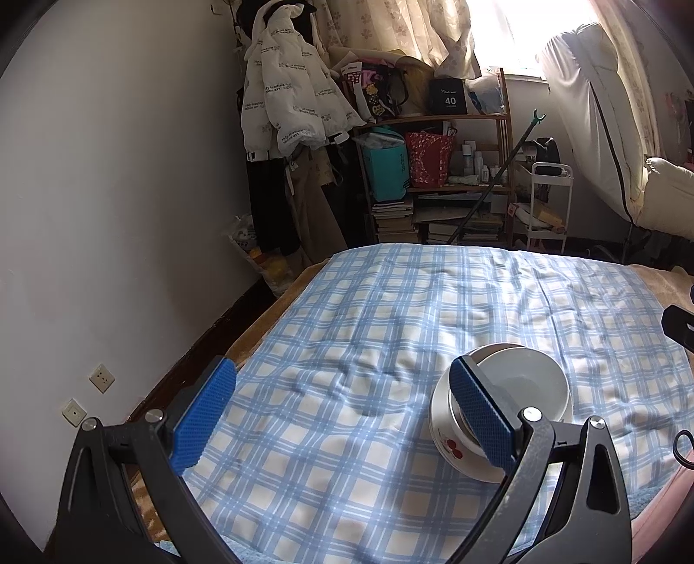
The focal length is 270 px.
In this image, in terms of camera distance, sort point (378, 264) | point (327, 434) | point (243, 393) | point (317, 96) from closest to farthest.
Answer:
point (327, 434)
point (243, 393)
point (378, 264)
point (317, 96)

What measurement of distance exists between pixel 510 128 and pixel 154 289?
1591 millimetres

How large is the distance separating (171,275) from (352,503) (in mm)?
1079

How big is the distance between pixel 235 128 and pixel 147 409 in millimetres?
1379

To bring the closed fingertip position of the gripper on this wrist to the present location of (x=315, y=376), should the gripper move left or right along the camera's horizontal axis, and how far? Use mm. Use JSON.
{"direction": "left", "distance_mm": 42}

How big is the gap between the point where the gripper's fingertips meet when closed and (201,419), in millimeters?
76

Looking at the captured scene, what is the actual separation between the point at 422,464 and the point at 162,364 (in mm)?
1094

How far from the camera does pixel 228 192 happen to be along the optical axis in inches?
46.13

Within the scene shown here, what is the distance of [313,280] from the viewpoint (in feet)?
2.17

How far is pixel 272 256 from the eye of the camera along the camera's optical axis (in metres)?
1.22

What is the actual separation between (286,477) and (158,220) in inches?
41.20

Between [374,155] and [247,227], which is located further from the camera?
[247,227]

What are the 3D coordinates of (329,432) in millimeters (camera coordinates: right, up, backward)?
(-17, -189, -301)

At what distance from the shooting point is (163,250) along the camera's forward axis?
0.92 meters

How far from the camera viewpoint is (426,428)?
0.28 meters

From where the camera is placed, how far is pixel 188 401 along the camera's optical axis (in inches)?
2.84

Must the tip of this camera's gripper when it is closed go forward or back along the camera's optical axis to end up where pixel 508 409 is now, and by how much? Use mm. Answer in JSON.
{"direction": "back", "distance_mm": 64}

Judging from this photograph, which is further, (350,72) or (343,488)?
(350,72)

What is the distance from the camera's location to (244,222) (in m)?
1.19

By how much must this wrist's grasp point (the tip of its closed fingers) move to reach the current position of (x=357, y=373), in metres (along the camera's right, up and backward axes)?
(0.021, -0.097, -0.244)

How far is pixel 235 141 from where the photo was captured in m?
1.15

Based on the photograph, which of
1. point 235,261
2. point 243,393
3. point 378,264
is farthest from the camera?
point 235,261

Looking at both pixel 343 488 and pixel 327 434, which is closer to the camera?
pixel 343 488

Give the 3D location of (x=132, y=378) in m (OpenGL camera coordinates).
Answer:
(-0.838, -0.384, -0.769)

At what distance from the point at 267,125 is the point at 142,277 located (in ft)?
2.46

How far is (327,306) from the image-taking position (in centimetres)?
53.9

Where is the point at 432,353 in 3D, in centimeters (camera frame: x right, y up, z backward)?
(13.1, -10.4, -37.0)
